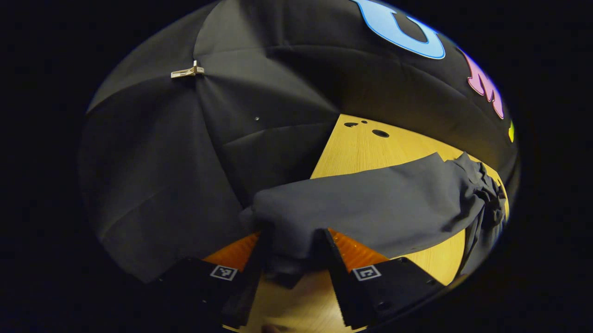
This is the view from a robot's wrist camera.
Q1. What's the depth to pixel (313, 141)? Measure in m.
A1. 0.513

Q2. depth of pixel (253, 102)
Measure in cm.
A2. 38.5

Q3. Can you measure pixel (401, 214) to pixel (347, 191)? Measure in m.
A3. 0.082

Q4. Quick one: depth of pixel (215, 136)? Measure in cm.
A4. 35.9

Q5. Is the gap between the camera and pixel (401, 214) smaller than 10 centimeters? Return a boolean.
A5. false

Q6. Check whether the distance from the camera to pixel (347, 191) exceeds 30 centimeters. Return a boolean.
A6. false

